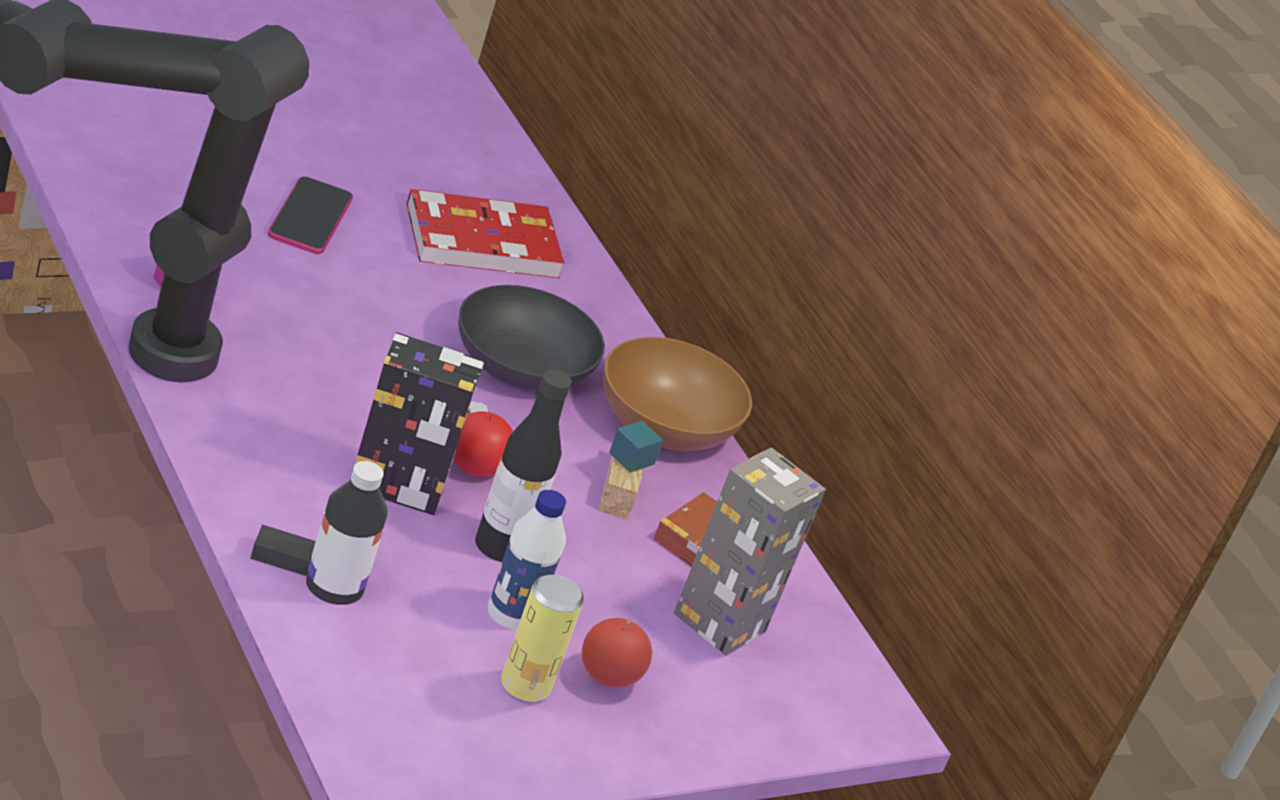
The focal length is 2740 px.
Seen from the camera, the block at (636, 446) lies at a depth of 10.0 feet.
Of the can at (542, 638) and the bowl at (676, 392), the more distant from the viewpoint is the bowl.
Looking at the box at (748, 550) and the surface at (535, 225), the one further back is the surface at (535, 225).
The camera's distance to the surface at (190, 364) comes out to 9.9 feet.
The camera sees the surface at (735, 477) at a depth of 9.3 feet.
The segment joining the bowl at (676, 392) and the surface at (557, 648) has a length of 2.0 feet.
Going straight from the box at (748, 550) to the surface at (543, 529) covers 0.7 feet.
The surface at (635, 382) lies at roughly 10.7 feet from the camera.
